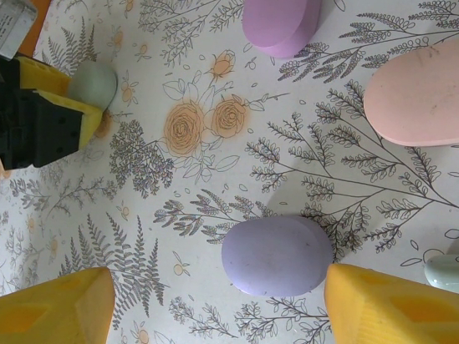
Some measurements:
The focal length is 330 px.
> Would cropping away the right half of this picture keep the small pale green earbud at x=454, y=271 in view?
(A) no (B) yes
(A) no
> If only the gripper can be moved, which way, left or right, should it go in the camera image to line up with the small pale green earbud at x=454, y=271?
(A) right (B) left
(A) right
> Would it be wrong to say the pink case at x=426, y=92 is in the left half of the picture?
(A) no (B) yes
(B) yes
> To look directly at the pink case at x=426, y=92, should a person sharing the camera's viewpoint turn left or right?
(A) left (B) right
(B) right
